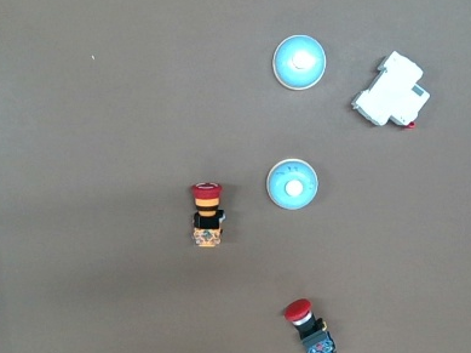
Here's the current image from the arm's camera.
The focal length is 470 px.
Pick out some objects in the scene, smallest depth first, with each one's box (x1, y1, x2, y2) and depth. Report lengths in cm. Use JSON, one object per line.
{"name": "small blue bowl", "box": [272, 35, 326, 90], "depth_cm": 53.6}
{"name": "white toy car", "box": [352, 51, 430, 127], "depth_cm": 54.4}
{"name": "small blue bowl", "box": [266, 159, 318, 210], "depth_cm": 56.5}
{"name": "toy figurine", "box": [193, 183, 225, 247], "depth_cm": 58.6}

